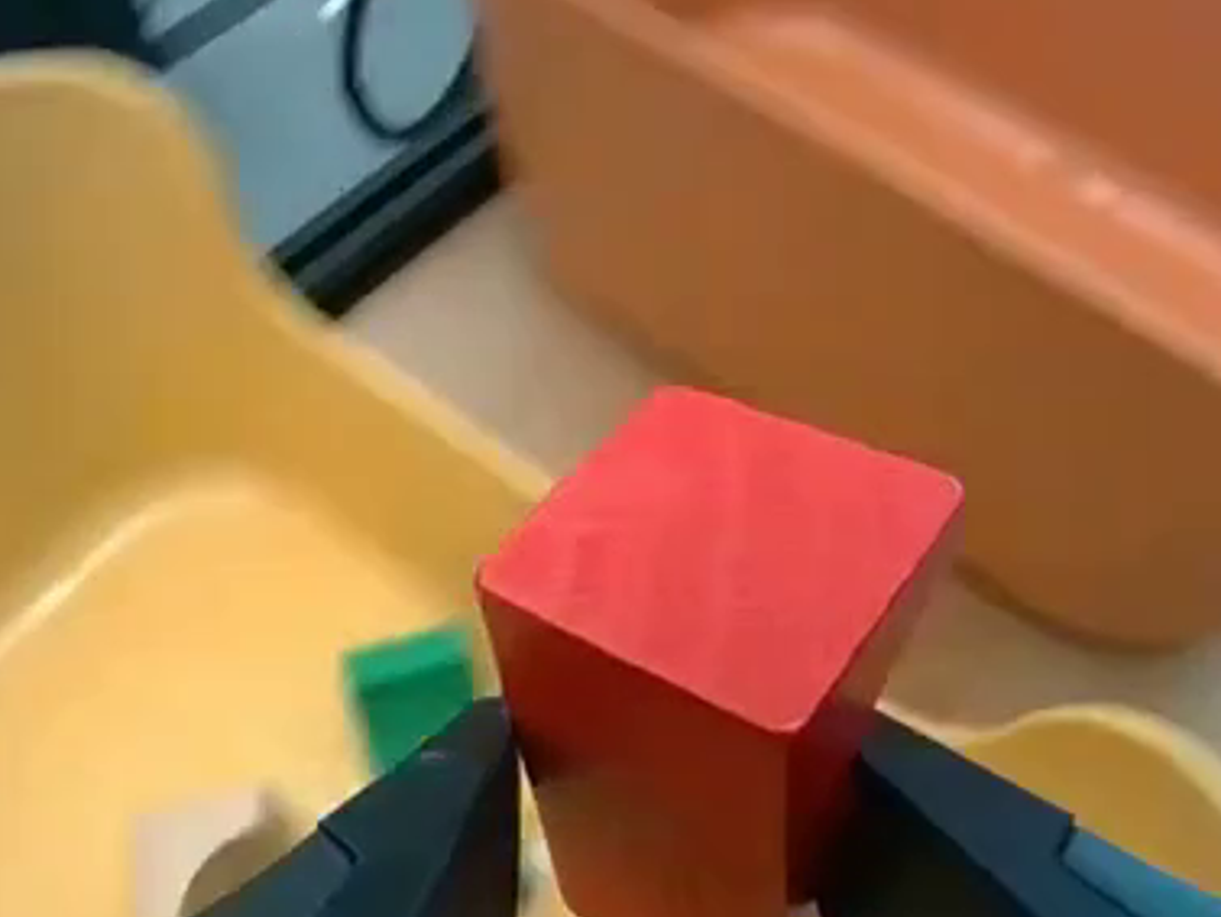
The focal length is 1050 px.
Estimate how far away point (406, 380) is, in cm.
30.7
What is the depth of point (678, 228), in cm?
25.4
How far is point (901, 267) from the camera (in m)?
0.208
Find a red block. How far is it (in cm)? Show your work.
Location: (720, 646)
Endpoints: (487, 626), (854, 752)
Apparent span = sqrt((854 - 487)^2 + (752 - 626)^2) = 388 px
Actual span: about 3.0 cm
Depth = focal length * actual span / apparent span = 1050 * 3.0 / 388 = 8.1 cm
